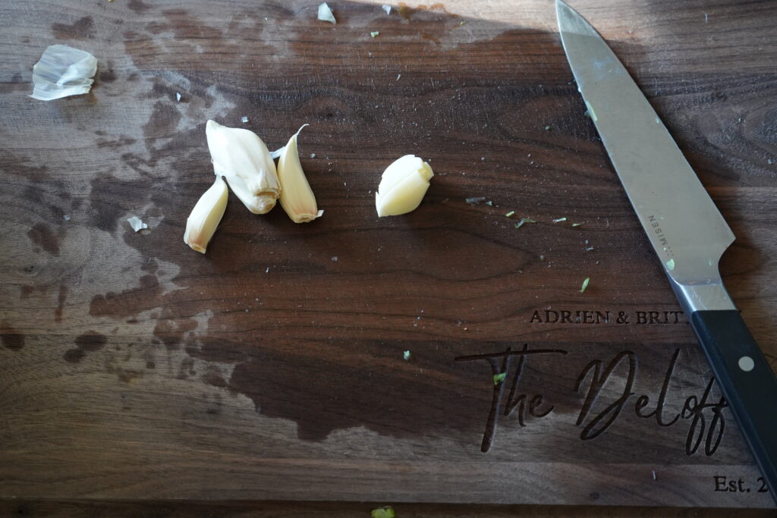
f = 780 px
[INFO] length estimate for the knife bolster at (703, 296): 3 centimetres
